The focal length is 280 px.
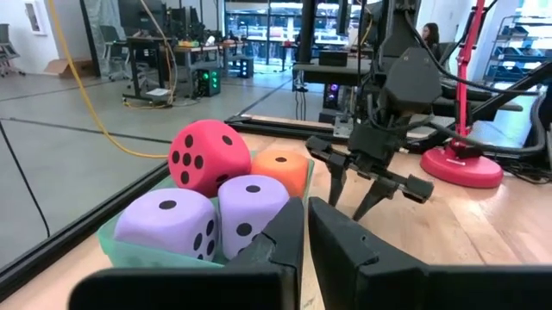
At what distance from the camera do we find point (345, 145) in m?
0.689

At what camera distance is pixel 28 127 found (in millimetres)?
3019

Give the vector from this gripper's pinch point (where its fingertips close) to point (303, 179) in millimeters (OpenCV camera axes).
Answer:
(24, 11, 273)

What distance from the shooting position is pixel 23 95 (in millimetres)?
4089

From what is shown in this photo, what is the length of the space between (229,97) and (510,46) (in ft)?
16.192

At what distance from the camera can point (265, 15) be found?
4955mm

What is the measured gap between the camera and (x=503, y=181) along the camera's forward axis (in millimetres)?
550

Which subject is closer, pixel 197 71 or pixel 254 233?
pixel 254 233

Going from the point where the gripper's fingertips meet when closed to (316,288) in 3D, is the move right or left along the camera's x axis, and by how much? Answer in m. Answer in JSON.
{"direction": "right", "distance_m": 0.031}

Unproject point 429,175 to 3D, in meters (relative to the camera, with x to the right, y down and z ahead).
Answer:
(0.304, 0.035, 0.560)

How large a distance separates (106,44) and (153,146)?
3.483 m

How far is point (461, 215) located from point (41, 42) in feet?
22.205

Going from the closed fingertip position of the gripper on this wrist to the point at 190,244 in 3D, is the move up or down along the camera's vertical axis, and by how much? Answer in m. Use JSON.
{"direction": "down", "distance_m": 0.062}

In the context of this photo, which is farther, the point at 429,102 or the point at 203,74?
the point at 203,74

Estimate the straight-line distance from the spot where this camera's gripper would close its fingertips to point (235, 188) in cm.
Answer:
21.9

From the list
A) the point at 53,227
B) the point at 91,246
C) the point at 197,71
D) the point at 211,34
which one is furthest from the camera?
the point at 211,34

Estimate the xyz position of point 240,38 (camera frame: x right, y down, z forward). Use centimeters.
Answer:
(-69.4, -218.0, 507.2)

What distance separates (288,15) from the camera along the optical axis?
4.919 meters

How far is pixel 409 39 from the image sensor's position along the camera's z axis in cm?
41.0

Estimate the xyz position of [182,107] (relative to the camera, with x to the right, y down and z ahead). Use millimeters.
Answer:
(-1381, -731, 4016)

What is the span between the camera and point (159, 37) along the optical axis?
385.3 centimetres

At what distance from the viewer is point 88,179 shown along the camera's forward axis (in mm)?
2084

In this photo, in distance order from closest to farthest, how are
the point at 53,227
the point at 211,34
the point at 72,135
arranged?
1. the point at 53,227
2. the point at 72,135
3. the point at 211,34

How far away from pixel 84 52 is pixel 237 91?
116.25 inches

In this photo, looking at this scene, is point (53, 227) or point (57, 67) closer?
point (53, 227)

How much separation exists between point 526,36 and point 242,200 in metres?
6.429

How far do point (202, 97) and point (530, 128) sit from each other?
449.7cm
